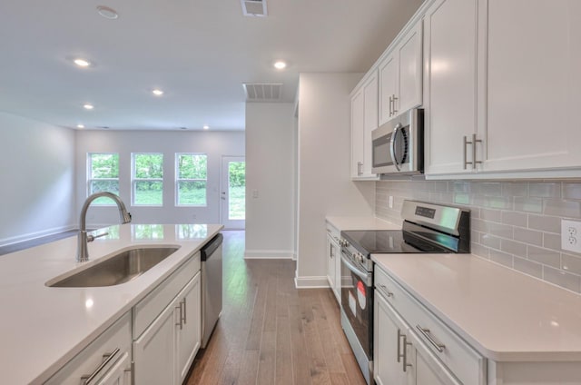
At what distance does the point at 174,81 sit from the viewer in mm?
3783

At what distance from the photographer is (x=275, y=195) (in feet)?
15.6

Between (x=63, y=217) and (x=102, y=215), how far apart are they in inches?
32.3

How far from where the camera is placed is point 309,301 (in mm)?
3051

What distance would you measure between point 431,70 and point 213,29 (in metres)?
1.87

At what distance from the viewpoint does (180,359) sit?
1.62m

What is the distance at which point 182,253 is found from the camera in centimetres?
171

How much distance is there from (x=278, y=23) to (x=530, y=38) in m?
1.91

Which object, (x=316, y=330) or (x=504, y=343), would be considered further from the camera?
(x=316, y=330)

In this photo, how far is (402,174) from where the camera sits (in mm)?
2039

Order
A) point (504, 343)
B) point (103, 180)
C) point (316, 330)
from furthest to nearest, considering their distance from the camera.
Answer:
1. point (103, 180)
2. point (316, 330)
3. point (504, 343)

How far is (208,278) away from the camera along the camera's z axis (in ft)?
7.06

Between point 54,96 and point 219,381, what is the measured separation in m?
5.03

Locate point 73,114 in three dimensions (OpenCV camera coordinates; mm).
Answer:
(-4380, -1570, 5707)

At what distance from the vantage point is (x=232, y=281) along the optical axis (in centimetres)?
364

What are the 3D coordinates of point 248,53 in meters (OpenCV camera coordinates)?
(-0.44, -1.45, 2.94)

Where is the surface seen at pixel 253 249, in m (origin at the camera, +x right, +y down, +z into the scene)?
(-0.61, 0.95, 4.72)

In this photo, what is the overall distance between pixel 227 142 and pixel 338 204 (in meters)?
5.05

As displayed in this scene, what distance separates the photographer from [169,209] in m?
7.57

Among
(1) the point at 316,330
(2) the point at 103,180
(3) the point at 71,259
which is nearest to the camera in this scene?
(3) the point at 71,259

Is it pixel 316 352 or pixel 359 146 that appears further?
pixel 359 146

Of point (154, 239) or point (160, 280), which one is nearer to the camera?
point (160, 280)

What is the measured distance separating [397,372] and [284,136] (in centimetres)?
391
